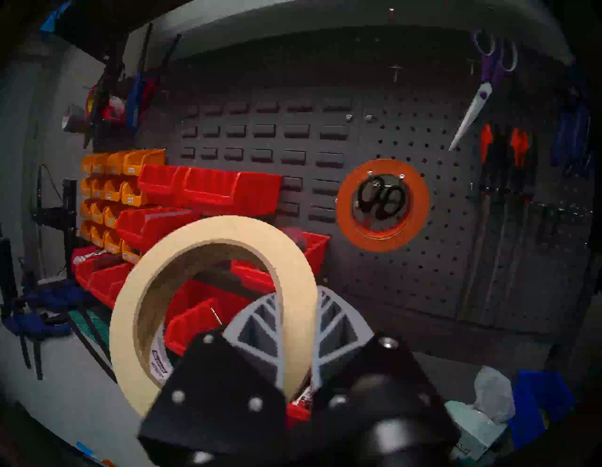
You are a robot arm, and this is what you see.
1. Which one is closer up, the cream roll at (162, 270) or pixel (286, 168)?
the cream roll at (162, 270)
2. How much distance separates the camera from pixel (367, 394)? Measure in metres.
Depth: 0.054 metres.
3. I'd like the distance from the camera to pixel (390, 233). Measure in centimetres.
Its depth is about 28.9 centimetres.
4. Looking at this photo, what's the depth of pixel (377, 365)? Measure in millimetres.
Maybe 64 millimetres.
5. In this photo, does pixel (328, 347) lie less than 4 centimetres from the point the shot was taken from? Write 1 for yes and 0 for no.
0
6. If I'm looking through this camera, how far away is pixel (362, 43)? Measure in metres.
Around 0.369 metres.
